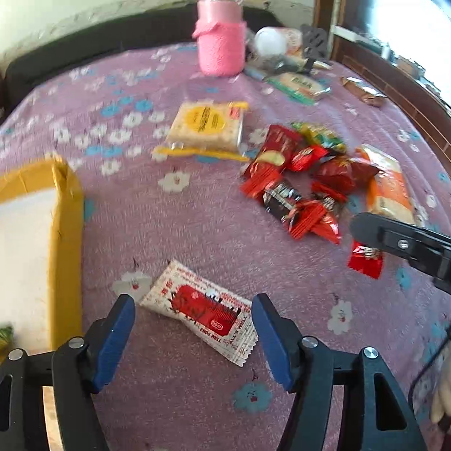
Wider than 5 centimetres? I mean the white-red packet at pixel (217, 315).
nope
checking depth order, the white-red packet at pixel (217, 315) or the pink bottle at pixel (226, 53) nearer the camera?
the white-red packet
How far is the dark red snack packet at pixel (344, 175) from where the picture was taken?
about 15.2 centimetres
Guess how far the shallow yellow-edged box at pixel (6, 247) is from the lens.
about 16.0 centimetres
